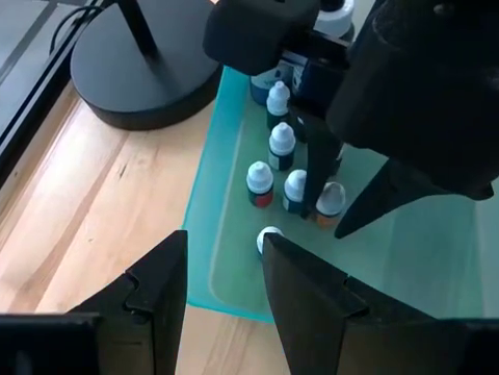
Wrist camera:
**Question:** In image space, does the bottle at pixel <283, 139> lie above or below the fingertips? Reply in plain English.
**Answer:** The bottle at pixel <283, 139> appears above the fingertips in the image.

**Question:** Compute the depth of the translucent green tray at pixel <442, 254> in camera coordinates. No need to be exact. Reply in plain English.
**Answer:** From where the picture was taken, the translucent green tray is about 9 in away.

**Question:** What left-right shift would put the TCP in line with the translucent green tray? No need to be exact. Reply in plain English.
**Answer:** With respect to the gripper tips, the lateral displacement of the translucent green tray is 6 in to the right.

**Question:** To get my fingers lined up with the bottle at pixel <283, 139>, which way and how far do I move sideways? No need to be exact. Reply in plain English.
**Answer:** The lateral move that lines the hand up with the bottle at pixel <283, 139> is 2 in to the right.

